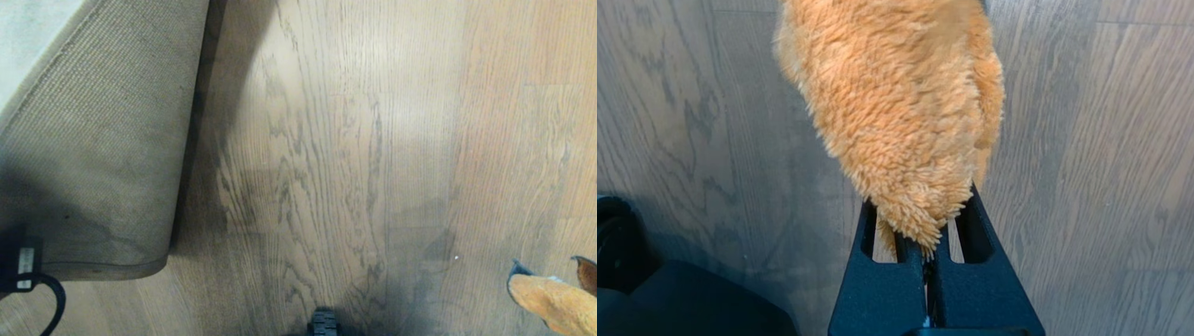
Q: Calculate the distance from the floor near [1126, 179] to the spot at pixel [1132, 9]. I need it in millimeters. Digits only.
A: 193
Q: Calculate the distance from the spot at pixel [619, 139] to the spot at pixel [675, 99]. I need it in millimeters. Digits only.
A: 89
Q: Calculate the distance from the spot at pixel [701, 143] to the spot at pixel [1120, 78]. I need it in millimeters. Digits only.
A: 458
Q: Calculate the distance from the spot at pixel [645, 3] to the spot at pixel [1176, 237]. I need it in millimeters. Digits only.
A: 661
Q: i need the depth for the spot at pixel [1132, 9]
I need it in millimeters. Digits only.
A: 368
